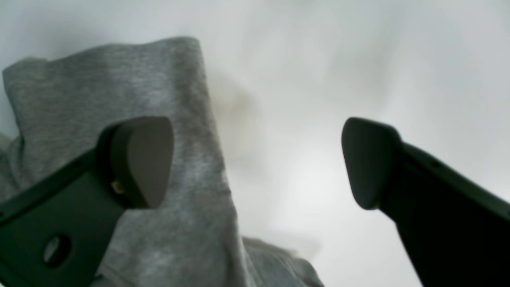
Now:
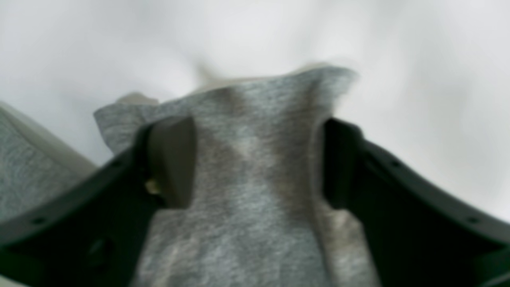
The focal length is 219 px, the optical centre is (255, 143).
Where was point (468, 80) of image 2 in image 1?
[233, 34]
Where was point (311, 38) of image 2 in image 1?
[137, 16]
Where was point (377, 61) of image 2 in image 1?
[180, 28]
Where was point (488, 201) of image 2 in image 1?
[262, 102]
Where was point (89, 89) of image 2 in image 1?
out of view
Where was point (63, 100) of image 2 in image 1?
out of view
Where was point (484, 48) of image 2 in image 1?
[236, 16]
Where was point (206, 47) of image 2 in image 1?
[64, 27]
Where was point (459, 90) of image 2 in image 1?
[230, 40]
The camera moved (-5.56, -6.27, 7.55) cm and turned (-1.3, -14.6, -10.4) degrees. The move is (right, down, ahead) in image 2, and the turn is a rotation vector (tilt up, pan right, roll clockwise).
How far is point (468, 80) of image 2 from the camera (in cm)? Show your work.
Match in image 1: (233, 34)
Lens distortion: small
With the camera's turn undone = (233, 34) rotated by (1.3, 14.6, 10.4) degrees = (310, 29)
Parallax in x = 310 - 468 = -158 px
Pixels from centre = 310 - 255 = 55 px
Depth = (focal length * move right - pixels from centre * move ahead) / parallax = (219 * (-5.56) - 55 * 7.55) / (-158) = (-1217.64 - 415.25) / (-158) = -1632.89 / (-158) = 10.3 cm
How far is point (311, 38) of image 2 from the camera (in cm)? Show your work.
Match in image 1: (137, 16)
Lens distortion: small
With the camera's turn undone = (137, 16) rotated by (1.3, 14.6, 10.4) degrees = (223, 7)
Parallax in x = 223 - 311 = -88 px
Pixels from centre = 223 - 255 = -32 px
Depth = (focal length * move right - pixels from centre * move ahead) / parallax = (219 * (-5.56) - (-32) * 7.55) / (-88) = (-1217.64 - (-241.6)) / (-88) = -976.04 / (-88) = 11.1 cm
